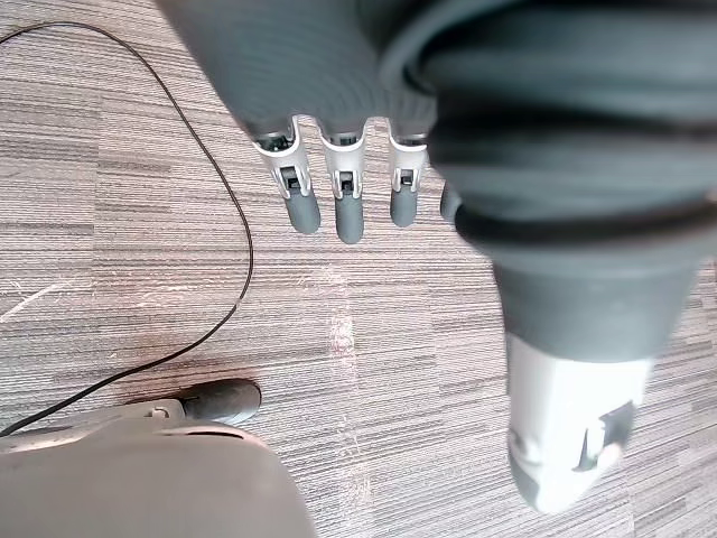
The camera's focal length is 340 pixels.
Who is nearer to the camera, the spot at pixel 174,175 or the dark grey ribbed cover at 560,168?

dark grey ribbed cover at 560,168

